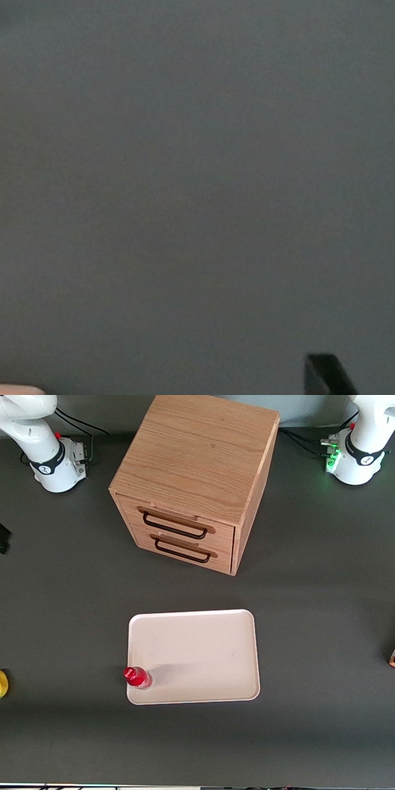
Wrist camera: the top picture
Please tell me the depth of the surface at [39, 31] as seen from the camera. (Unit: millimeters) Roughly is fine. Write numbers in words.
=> six hundred three millimetres
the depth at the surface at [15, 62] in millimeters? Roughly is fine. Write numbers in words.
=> six hundred six millimetres
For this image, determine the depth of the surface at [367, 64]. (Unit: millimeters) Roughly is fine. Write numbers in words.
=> six hundred sixty-one millimetres
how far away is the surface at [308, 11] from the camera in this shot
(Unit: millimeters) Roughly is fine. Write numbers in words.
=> six hundred forty millimetres
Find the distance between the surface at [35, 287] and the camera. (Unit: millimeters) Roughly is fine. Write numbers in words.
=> six hundred fifty-eight millimetres
